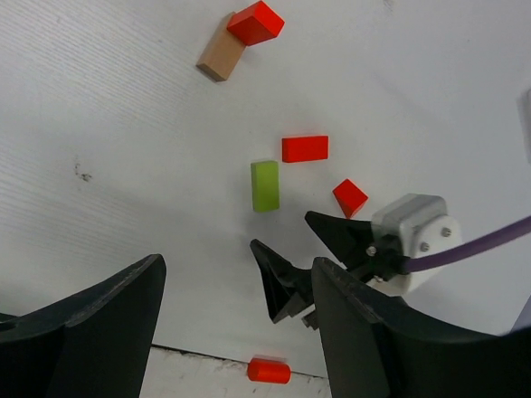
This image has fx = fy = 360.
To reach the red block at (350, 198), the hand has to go right.
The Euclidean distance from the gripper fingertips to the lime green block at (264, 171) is two hundred nineteen millimetres.
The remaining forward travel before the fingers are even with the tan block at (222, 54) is two hundred fourteen millimetres.
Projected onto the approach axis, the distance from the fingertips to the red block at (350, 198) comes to one hundred ninety-nine millimetres.
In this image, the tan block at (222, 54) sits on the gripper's left.
